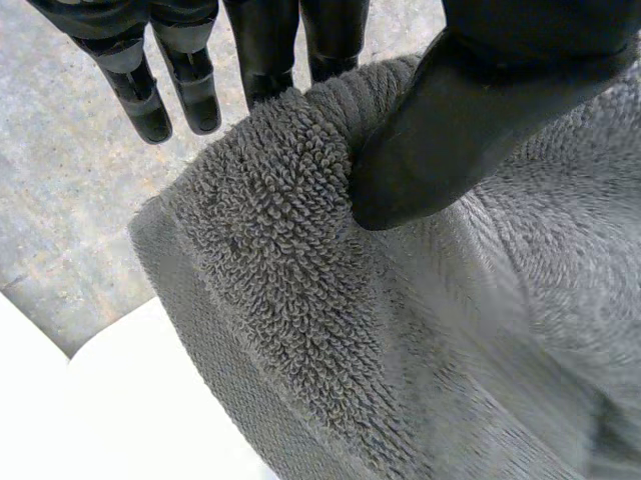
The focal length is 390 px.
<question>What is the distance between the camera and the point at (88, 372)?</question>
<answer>541 mm</answer>
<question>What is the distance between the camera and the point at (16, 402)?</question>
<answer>452 mm</answer>
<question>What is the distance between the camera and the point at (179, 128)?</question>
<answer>602 mm</answer>
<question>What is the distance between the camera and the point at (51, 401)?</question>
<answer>506 mm</answer>
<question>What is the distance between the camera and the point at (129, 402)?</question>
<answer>443 mm</answer>
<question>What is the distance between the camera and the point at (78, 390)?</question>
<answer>511 mm</answer>
